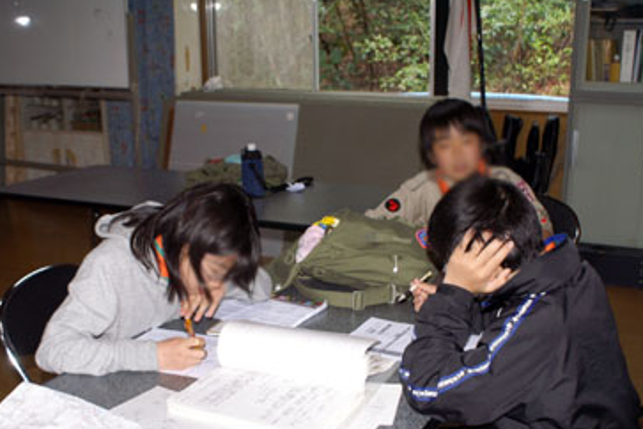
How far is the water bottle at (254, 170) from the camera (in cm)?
371.6
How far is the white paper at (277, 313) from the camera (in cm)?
239.2
